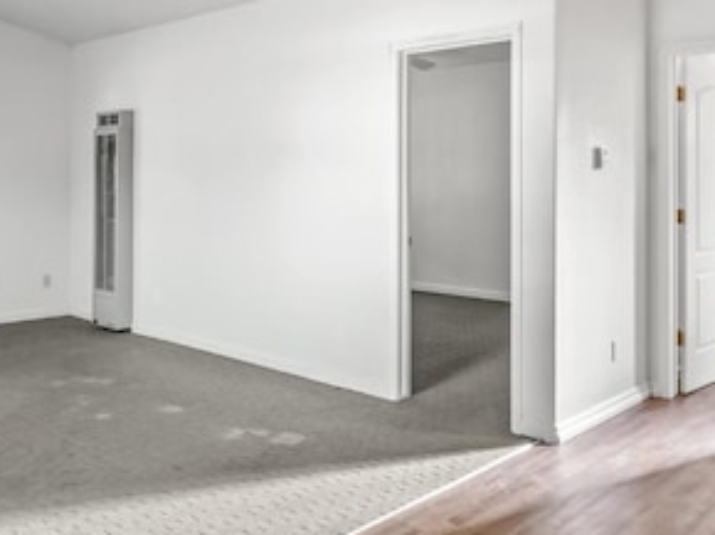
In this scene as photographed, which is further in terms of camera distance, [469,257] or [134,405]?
[469,257]

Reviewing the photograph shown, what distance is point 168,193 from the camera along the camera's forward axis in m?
6.50

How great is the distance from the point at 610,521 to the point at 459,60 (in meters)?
6.19

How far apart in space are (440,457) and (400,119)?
1924mm

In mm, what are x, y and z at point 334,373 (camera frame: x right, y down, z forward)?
(-151, 664, 5222)

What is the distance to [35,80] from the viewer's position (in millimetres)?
7344

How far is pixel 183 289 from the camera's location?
6449 mm

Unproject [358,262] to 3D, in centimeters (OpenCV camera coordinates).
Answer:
(1, -5, 499)

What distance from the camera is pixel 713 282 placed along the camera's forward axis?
502 cm

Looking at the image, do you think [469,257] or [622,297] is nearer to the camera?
[622,297]

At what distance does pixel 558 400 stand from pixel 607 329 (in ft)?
2.08

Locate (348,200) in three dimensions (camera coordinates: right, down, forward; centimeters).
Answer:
(-5, -44, 500)

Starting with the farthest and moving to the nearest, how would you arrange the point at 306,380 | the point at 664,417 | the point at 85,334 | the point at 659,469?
the point at 85,334, the point at 306,380, the point at 664,417, the point at 659,469

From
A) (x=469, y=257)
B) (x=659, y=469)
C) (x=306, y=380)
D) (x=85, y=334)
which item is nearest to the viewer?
(x=659, y=469)

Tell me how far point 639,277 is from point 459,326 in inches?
98.8

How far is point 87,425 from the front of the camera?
4.47 m

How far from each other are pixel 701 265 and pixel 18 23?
6.07 m

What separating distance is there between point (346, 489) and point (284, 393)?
5.10ft

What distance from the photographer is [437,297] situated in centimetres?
872

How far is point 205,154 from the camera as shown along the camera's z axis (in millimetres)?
6078

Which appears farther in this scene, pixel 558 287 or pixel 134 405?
pixel 134 405

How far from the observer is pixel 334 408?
15.6ft

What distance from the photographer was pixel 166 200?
6534mm
